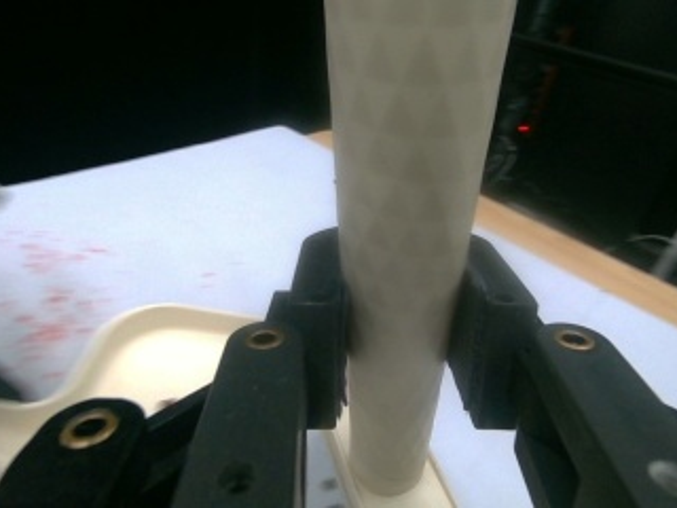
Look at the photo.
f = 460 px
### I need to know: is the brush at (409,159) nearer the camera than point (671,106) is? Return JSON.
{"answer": true}

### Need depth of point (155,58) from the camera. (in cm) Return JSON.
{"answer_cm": 109.6}

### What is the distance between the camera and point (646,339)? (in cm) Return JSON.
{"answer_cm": 31.6}

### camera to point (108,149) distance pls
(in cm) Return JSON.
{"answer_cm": 111.2}

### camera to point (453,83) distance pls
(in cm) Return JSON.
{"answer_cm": 6.0}

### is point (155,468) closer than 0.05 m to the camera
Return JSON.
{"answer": false}

